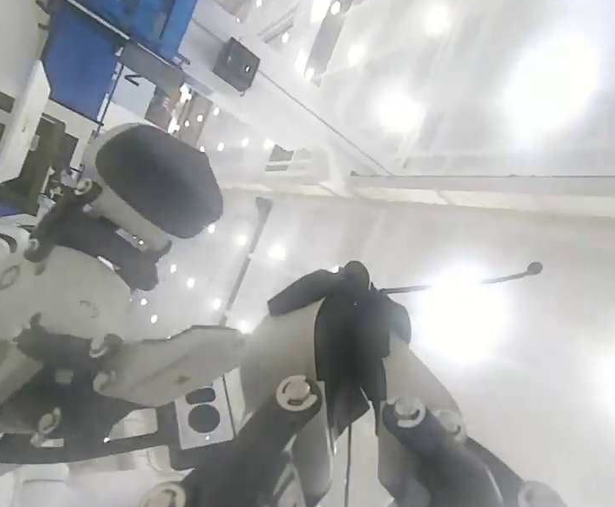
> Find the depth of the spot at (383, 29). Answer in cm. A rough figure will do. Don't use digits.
four hundred ninety-six centimetres
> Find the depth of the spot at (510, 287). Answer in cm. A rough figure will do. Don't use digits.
two hundred fifty-three centimetres
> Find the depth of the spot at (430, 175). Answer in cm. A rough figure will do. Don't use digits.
three hundred twenty-six centimetres
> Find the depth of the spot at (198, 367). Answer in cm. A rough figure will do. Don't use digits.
sixteen centimetres
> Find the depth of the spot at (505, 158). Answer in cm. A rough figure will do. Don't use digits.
two hundred eighty-three centimetres
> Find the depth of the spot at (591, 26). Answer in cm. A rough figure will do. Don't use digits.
two hundred sixty-five centimetres
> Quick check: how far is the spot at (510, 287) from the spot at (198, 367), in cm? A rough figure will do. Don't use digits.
two hundred eighty-two centimetres
